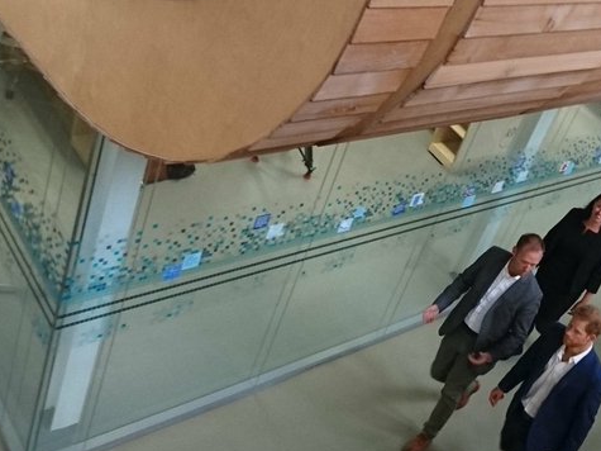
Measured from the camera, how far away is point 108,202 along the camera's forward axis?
4.39 metres

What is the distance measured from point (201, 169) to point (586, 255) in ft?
8.59

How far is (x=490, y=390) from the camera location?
264 inches

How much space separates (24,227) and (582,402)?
3005 millimetres

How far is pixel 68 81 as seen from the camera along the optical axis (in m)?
3.72

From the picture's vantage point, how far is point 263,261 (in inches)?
209

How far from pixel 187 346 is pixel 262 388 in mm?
834

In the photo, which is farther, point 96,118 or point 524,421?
point 524,421

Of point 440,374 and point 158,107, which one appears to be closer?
point 158,107

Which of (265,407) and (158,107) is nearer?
(158,107)

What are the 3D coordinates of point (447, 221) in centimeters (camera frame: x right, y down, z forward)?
(102, -3, 630)

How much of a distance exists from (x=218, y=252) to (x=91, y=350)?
82 cm

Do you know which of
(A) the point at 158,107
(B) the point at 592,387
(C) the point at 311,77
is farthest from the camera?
(B) the point at 592,387

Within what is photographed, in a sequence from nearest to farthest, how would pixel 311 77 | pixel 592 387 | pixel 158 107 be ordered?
pixel 311 77, pixel 158 107, pixel 592 387

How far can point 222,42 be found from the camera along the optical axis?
2937mm

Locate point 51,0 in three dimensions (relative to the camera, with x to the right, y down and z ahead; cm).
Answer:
(-89, -83, 355)

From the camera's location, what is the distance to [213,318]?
5.47 meters

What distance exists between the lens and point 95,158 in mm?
4310

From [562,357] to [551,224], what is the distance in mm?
2851

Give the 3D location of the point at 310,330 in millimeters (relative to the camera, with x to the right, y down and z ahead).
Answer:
(81, 692, 6167)

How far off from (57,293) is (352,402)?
232 cm

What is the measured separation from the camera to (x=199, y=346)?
5593mm

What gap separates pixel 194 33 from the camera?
3.03m
